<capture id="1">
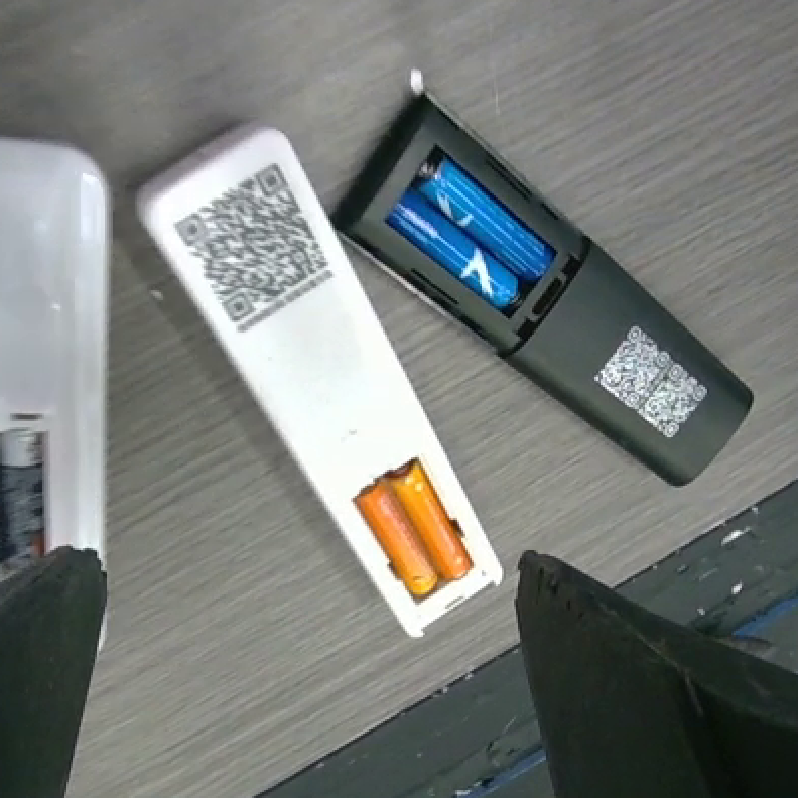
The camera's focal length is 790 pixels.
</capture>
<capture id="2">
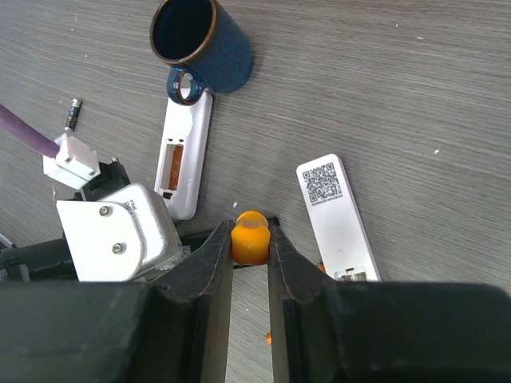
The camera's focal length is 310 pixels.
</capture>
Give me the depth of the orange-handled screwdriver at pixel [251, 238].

12.0 centimeters

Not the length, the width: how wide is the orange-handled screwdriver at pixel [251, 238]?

1.5 centimeters

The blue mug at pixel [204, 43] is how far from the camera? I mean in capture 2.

22.9 centimeters

